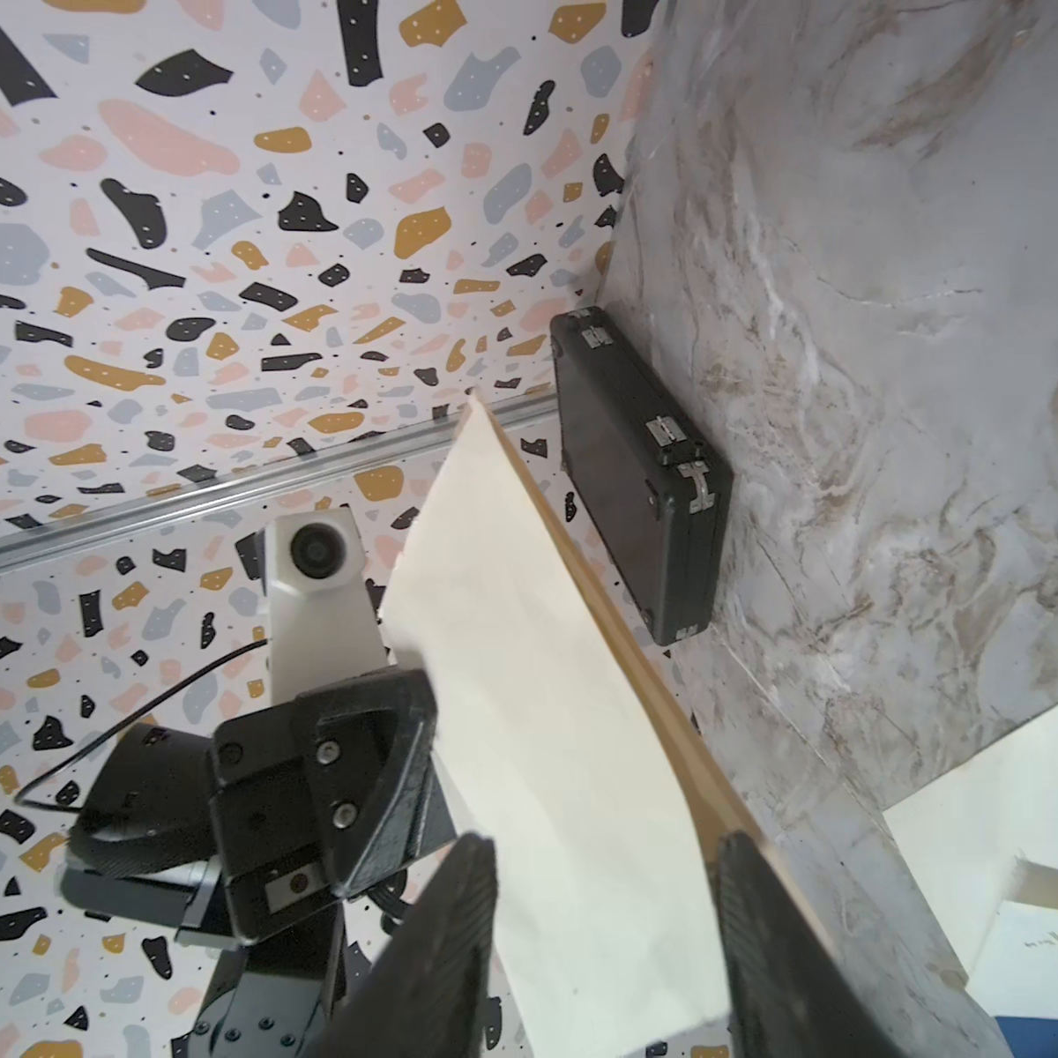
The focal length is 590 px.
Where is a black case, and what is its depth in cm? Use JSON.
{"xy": [651, 475], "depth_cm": 48.3}
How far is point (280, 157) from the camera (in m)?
0.415
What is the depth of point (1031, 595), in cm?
25.5
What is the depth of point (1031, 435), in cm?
23.5
